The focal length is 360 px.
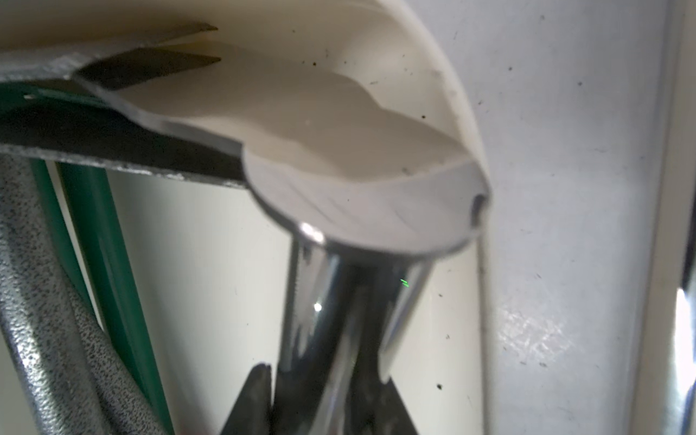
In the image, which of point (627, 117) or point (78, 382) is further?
point (78, 382)

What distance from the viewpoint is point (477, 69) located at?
12.2 cm

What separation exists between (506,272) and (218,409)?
188 mm

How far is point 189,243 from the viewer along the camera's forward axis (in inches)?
7.68

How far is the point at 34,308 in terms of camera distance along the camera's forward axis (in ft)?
0.449

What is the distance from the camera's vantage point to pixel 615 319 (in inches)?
5.28

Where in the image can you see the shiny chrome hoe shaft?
(330, 334)

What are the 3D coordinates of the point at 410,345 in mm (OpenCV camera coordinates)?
(26, 51, 167)

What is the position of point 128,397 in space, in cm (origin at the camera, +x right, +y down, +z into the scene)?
(-10.8, 8.1, 17.9)

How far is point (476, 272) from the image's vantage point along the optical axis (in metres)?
0.145

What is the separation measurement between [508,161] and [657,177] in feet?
0.131

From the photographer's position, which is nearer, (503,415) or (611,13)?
(611,13)

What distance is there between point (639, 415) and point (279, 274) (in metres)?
0.143

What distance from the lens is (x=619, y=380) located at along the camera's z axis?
141 millimetres

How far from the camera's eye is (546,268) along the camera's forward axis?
137mm

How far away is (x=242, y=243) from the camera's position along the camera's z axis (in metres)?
0.182

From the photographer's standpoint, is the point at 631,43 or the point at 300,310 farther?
the point at 631,43

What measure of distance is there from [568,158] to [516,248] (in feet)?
0.111
